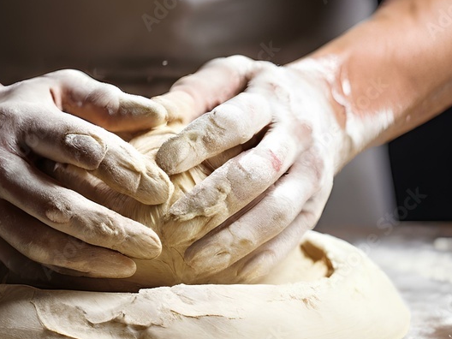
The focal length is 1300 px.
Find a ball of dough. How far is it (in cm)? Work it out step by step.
Position in the image: (151, 218)
Edges: (130, 139), (180, 283)
Apparent size = sqrt((180 - 130)^2 + (283 - 139)^2) = 152 px
Real size ≈ 8.7 cm
Distance = focal length * real size / apparent size = 1300 * 8.7 / 152 = 74.4 cm
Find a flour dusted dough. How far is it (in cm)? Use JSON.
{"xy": [141, 318], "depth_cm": 71.3}
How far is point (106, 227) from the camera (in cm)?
70.9
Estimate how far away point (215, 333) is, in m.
0.709
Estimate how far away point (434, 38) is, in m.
0.885
